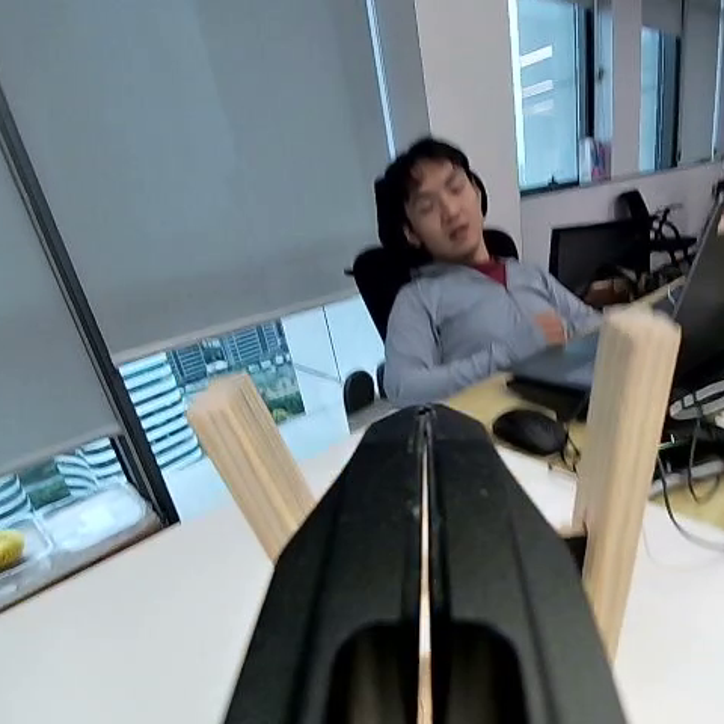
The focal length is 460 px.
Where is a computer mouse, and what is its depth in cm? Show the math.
Location: (531, 430)
Edge pixels: (502, 416), (562, 447)
Span in the image = sqrt((562 - 502)^2 + (447 - 416)^2) = 68 px
True span ≈ 9.2 cm
Depth = focal length * true span / span in the image = 460 * 9.2 / 68 = 62.2 cm
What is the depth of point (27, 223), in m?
0.98
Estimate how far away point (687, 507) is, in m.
0.44
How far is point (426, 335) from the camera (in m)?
1.00
